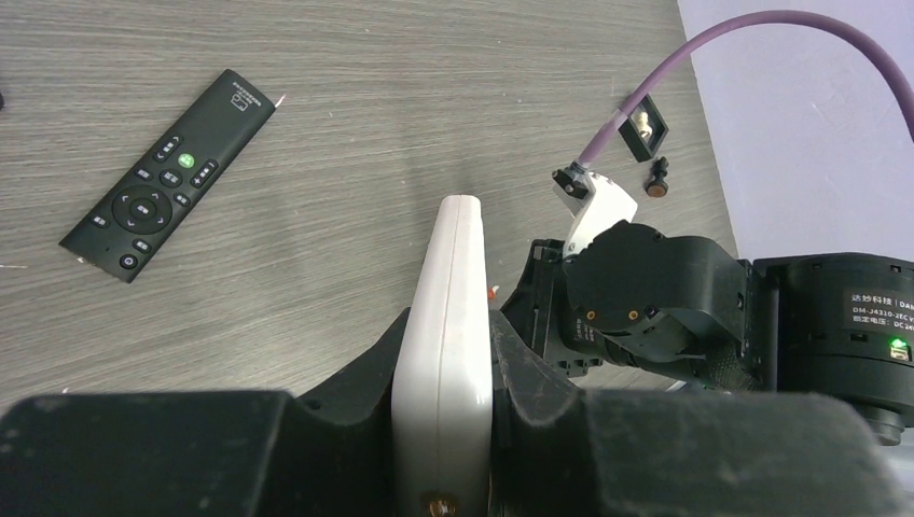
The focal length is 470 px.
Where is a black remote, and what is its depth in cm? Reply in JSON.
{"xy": [119, 236], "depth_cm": 26.5}
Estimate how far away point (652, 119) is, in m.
0.62
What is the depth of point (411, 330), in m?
0.09
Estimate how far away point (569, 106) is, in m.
0.54
